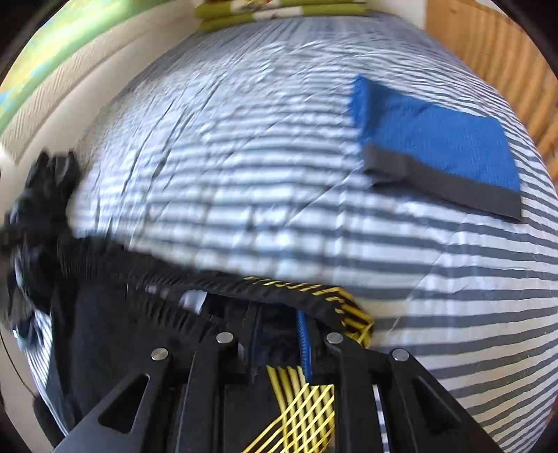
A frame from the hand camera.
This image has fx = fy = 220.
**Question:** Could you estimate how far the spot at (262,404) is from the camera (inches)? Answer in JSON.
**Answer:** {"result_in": 4.5}

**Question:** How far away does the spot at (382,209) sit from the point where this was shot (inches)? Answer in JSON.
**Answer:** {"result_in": 5.8}

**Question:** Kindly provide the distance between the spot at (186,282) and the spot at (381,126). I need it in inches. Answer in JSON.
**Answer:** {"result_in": 8.6}

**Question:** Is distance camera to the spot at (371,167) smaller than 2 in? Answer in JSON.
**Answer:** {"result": false}

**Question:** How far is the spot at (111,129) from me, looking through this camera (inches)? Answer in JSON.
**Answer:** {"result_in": 14.3}

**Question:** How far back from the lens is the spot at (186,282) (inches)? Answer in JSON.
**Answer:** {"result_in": 6.3}

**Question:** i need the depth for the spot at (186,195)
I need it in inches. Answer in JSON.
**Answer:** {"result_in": 7.7}

